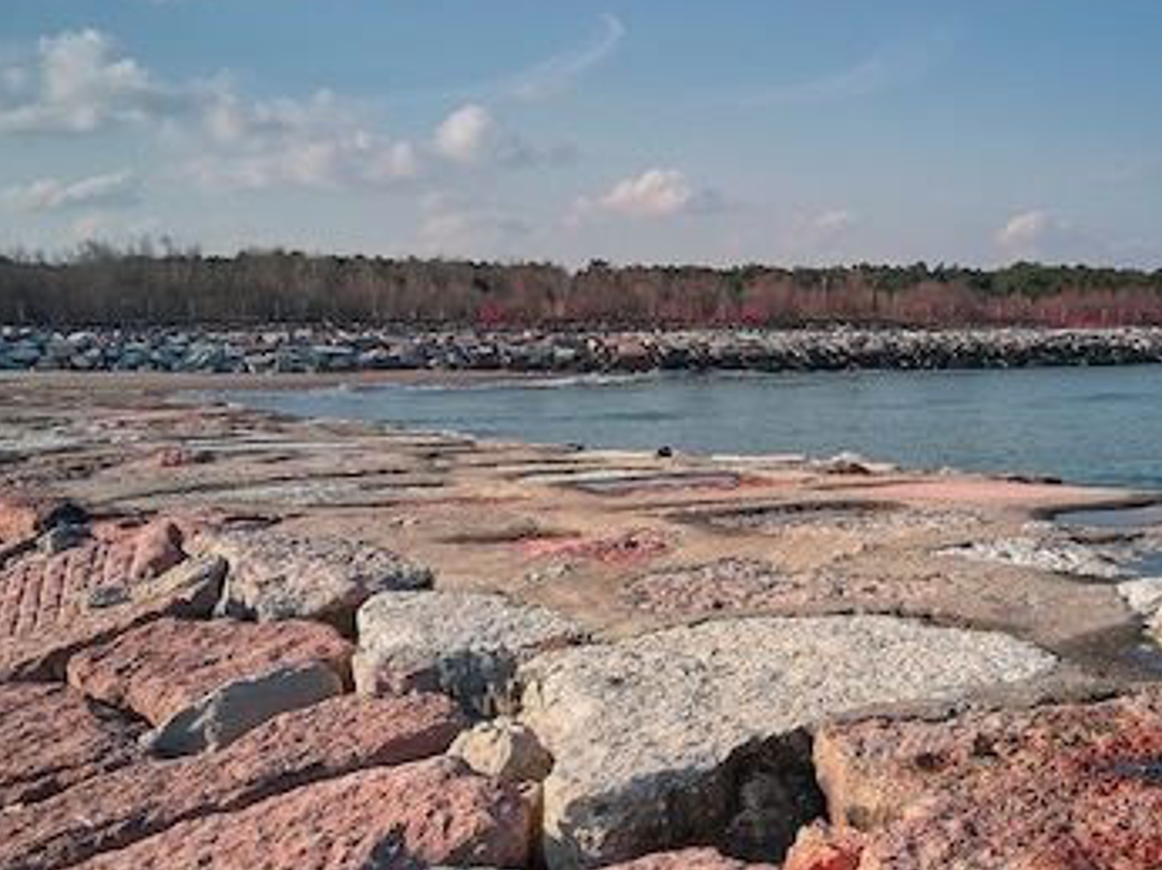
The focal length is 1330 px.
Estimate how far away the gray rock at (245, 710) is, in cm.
247.5
